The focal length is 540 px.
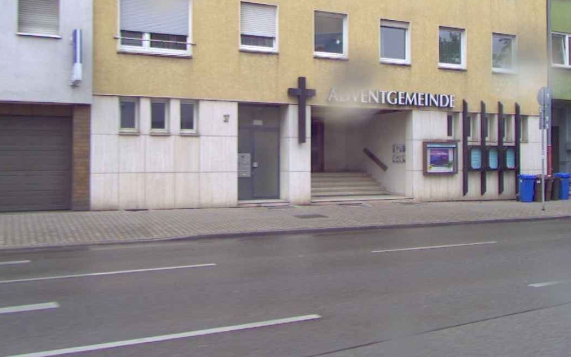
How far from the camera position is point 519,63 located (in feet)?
68.4

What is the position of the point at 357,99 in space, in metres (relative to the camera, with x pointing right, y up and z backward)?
(2.32, 2.48, -17.70)

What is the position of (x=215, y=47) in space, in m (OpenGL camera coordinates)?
(-2.06, 3.68, -15.45)

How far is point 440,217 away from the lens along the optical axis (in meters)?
14.7

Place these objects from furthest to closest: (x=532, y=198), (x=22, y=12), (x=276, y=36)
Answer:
(x=532, y=198) → (x=276, y=36) → (x=22, y=12)

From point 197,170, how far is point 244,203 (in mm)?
1645

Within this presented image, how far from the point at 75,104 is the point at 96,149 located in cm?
125

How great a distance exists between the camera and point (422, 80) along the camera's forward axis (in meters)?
18.8

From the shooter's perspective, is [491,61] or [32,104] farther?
[491,61]

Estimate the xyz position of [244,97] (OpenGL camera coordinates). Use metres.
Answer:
(-1.27, 2.40, -16.49)

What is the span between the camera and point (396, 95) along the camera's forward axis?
18.2 m

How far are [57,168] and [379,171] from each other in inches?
460

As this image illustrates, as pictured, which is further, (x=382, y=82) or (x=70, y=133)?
(x=382, y=82)

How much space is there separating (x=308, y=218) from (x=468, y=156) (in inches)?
358

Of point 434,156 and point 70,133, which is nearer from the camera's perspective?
point 70,133

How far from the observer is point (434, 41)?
19.0m

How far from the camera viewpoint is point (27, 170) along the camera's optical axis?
1370cm

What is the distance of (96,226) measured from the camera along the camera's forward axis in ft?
37.6

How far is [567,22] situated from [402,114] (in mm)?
8733

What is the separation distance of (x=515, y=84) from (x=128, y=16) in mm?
14598

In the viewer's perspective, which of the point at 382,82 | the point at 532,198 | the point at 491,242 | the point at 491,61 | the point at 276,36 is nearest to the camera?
the point at 491,242

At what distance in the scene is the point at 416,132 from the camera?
18.8 metres

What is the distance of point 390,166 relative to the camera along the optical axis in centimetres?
2010
